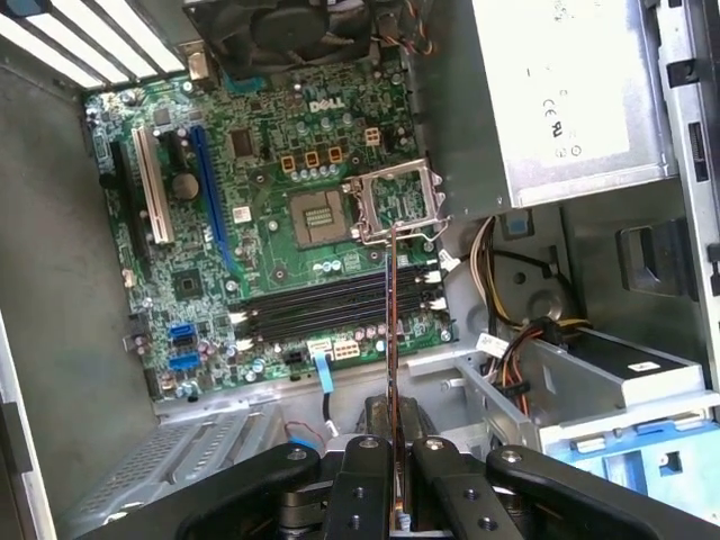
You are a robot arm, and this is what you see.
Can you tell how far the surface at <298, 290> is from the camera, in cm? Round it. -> Approximately 34 cm
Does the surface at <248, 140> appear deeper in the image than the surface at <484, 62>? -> Yes
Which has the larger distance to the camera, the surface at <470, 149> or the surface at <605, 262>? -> The surface at <605, 262>
